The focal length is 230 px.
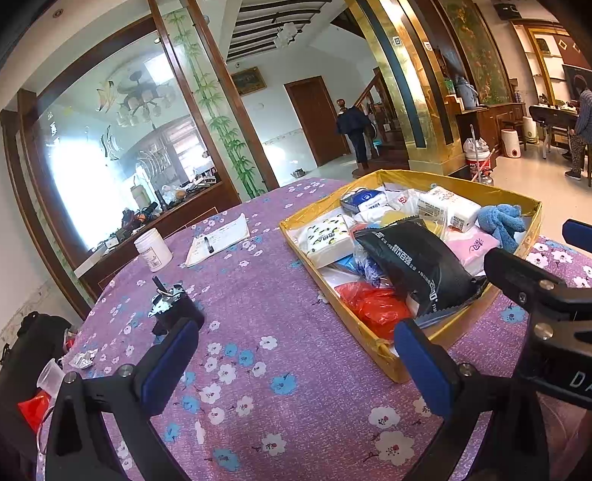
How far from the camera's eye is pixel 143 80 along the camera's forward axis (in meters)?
1.024

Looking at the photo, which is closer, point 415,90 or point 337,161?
point 415,90

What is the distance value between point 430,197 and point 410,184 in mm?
154

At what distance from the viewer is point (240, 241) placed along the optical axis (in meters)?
0.515

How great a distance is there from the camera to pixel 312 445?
111mm

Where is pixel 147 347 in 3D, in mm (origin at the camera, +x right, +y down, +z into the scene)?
(-231, 164, 279)

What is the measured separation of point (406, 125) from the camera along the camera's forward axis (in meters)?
1.847

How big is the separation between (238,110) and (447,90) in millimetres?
1900

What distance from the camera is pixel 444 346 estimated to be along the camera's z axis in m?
0.125

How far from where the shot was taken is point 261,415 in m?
0.145

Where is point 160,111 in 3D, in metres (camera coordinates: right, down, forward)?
(-0.875, -0.850, 1.149)

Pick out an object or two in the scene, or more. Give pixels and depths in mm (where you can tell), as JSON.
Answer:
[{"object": "black pen holder", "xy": [176, 307], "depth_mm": 259}, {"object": "red plastic bag", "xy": [376, 307], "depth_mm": 157}, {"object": "white jar", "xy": [153, 249], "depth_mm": 572}, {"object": "gold-edged tray", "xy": [373, 339], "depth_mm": 131}, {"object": "black pouch", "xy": [418, 262], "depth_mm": 144}, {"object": "blue knitted cloth", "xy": [501, 222]}]

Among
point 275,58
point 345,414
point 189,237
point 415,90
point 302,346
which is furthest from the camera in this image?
point 275,58

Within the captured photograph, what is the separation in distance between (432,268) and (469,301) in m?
0.035

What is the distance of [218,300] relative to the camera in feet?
1.070

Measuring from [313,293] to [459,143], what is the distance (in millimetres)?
2386

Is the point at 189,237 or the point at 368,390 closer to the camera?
the point at 368,390

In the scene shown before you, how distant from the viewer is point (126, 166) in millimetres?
1183
